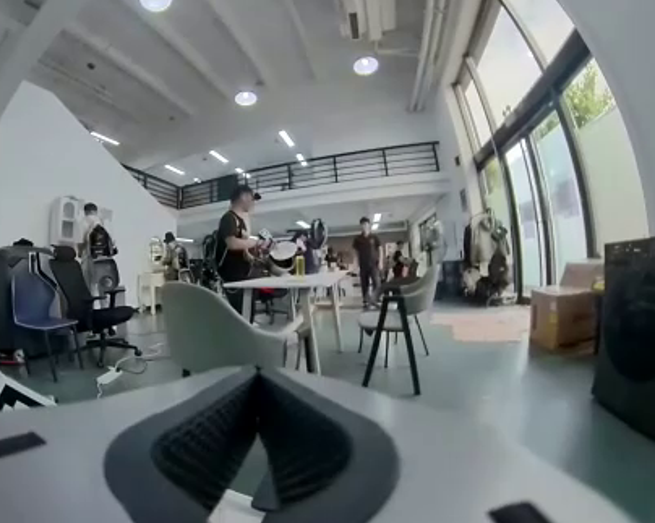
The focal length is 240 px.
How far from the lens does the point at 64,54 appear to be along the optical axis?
2.048 meters

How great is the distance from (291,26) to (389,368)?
5896 millimetres

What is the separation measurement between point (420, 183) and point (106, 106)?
8.160m

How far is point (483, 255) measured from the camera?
3930 mm

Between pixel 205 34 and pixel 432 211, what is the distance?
6.703 meters

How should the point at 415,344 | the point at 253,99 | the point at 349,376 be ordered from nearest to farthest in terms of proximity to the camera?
1. the point at 349,376
2. the point at 415,344
3. the point at 253,99

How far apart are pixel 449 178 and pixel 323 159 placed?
9.725 feet

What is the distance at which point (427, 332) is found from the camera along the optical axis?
9.393 ft

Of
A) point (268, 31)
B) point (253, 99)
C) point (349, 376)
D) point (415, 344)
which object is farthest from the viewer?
point (253, 99)

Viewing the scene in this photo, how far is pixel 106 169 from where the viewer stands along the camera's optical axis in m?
2.715

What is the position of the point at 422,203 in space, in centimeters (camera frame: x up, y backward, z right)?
(141.3, -610.3, 240.7)

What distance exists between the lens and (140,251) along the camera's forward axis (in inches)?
139.96

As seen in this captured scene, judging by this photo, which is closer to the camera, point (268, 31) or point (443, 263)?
point (268, 31)

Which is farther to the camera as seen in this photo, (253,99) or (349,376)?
(253,99)

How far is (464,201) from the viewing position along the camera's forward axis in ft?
15.931

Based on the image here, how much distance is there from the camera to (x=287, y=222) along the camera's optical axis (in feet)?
21.061

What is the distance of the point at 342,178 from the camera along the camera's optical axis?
5824 mm

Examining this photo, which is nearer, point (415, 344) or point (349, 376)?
point (349, 376)

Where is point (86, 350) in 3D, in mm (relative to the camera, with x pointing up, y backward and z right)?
(-960, -1598, -2272)

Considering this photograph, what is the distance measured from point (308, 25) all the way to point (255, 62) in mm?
1494

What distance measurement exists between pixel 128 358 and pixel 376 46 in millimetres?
6554

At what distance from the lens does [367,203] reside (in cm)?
598.1

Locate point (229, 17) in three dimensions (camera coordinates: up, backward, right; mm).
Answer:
(4703, -3119, -1562)
